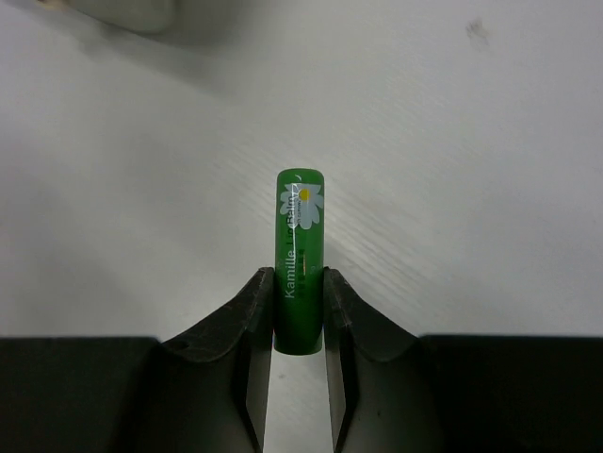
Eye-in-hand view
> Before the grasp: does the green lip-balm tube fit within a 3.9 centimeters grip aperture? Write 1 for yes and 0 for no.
1
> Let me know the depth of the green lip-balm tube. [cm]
That's 13.5 centimeters.
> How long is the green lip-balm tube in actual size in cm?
I make the green lip-balm tube about 6.8 centimeters.
